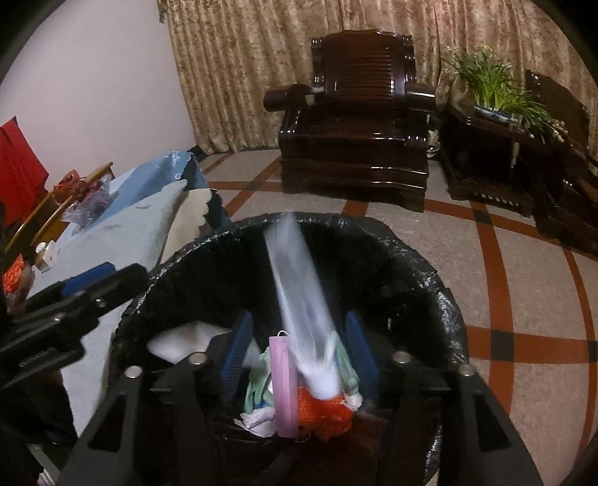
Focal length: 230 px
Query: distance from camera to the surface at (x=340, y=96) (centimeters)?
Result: About 126.7 cm.
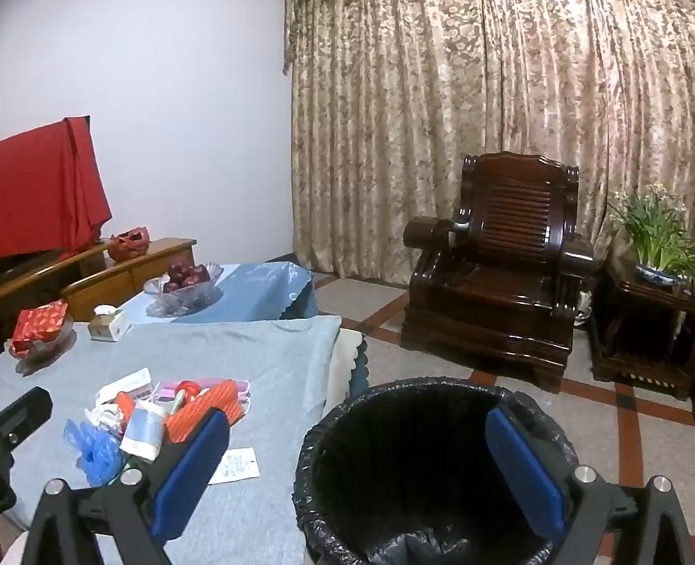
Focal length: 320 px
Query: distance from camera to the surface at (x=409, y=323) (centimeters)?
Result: About 149.9 cm.
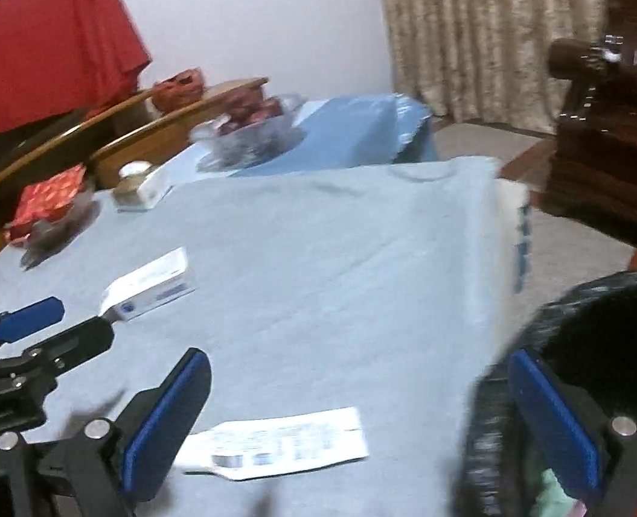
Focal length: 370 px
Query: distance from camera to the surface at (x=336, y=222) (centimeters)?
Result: About 45.4 cm.
